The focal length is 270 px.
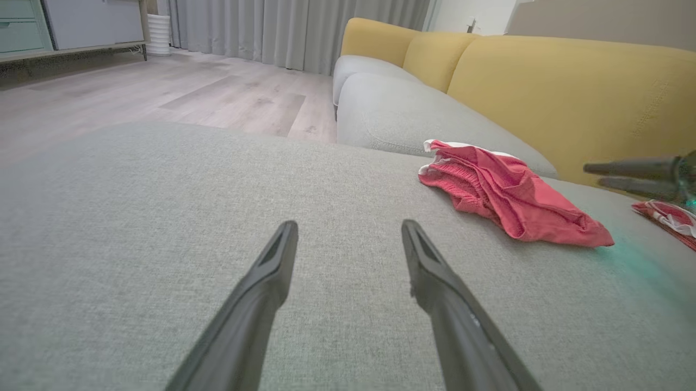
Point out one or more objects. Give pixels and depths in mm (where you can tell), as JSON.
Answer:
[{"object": "pale green cabinet", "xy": [22, 27]}, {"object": "pale wood-plank floor", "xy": [163, 93], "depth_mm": 1637}]

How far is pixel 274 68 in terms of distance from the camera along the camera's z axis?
3.161m

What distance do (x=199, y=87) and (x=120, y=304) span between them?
2.199m

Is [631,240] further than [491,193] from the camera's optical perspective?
Yes

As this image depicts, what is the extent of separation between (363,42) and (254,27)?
1533 mm

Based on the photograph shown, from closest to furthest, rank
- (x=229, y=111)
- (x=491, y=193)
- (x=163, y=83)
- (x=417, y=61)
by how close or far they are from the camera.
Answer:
1. (x=491, y=193)
2. (x=229, y=111)
3. (x=163, y=83)
4. (x=417, y=61)

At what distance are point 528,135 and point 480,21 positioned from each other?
1561mm

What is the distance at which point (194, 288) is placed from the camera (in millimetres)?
167

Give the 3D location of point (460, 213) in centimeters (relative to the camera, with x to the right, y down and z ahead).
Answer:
(12.3, 0.6, 29.0)

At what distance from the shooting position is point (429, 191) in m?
0.317

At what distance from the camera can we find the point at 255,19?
309.6cm

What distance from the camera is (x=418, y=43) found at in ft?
7.246

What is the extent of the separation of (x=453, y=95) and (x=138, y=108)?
171.2cm

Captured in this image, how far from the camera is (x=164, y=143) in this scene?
0.328 meters

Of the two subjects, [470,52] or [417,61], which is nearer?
[470,52]

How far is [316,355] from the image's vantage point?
14.9 centimetres

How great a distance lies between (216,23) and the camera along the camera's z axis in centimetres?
308.5

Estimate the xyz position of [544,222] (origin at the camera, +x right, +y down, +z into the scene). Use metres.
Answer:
(0.194, 0.015, 0.258)
